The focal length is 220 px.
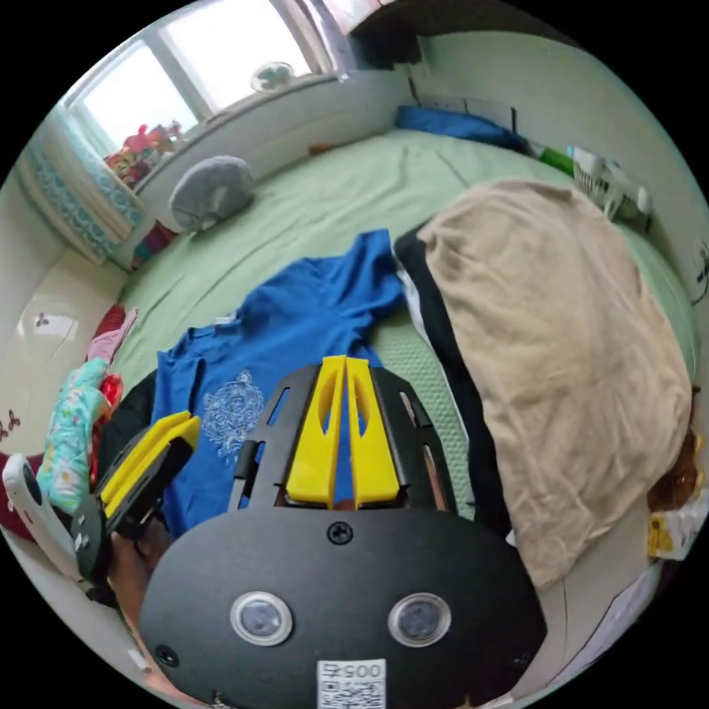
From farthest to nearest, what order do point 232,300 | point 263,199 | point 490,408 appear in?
point 263,199 → point 232,300 → point 490,408

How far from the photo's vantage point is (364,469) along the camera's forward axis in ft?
0.211

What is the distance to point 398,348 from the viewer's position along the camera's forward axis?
29.2cm

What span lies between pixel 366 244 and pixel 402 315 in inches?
6.20

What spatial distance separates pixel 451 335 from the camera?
0.703 feet

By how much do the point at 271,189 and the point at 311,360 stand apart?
1.047m

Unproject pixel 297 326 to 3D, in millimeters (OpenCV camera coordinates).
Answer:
(-94, -47, 355)

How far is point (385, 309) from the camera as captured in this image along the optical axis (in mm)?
322

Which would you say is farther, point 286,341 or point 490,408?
point 286,341

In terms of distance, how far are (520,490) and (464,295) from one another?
16.1cm

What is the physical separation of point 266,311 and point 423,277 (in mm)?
280

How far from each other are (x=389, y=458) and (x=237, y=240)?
2.795ft

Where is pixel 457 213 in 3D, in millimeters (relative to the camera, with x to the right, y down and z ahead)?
(106, -146, 187)

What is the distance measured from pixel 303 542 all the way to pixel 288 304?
381 mm

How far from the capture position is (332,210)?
542 mm

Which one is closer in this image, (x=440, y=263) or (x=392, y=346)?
(x=440, y=263)

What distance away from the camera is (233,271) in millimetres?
536

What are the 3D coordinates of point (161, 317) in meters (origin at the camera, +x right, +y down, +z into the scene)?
(-0.679, -0.139, 0.590)

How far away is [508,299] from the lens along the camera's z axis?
5.81 inches

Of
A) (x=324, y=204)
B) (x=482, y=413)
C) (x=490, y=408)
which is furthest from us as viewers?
(x=324, y=204)

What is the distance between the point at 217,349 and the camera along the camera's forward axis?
398 millimetres

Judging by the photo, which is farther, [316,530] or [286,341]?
[286,341]

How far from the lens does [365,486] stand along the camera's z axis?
0.059 metres
